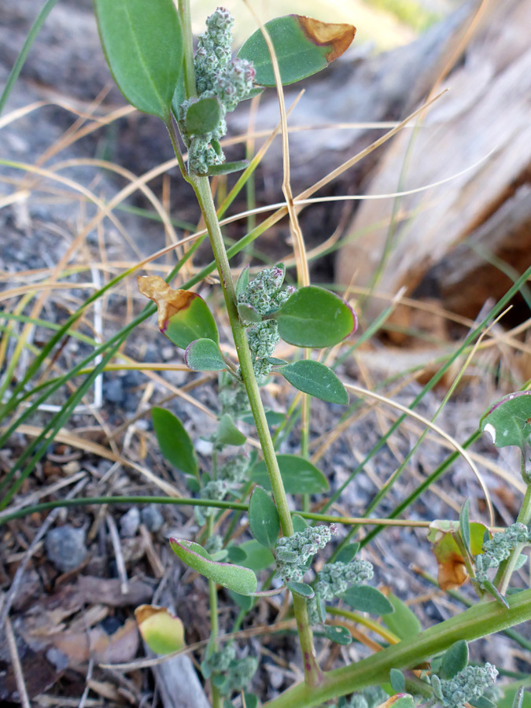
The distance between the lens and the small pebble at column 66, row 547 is 0.193 metres.
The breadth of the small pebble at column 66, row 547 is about 0.011 metres.
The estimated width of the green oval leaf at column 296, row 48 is 0.011 metres.
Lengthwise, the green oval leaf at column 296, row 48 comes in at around 0.020 metres.
